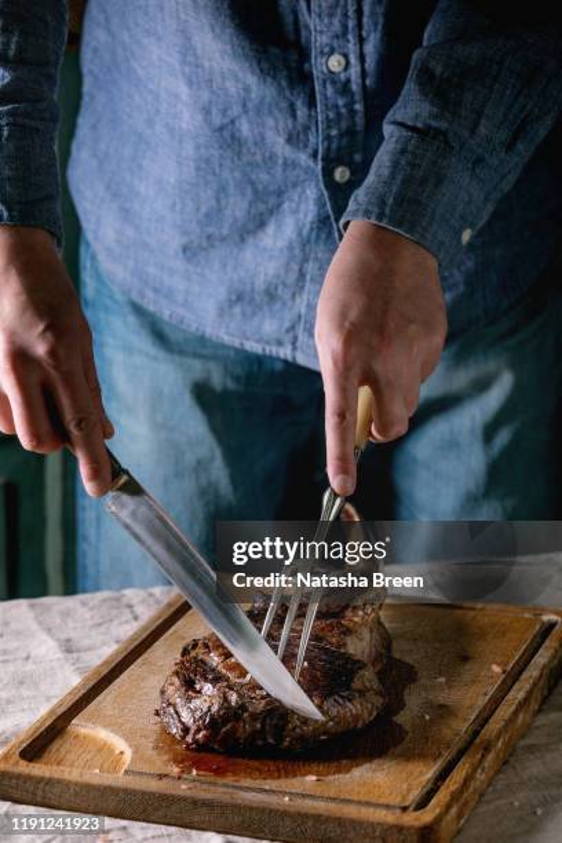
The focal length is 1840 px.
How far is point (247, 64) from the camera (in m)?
1.360
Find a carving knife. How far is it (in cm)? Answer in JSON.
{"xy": [201, 587], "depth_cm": 112.5}
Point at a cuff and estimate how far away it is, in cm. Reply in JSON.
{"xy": [424, 193], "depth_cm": 121.8}
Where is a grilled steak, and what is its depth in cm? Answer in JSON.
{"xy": [261, 718], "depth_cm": 109.8}
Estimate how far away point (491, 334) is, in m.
1.478
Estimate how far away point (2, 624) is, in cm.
130.5
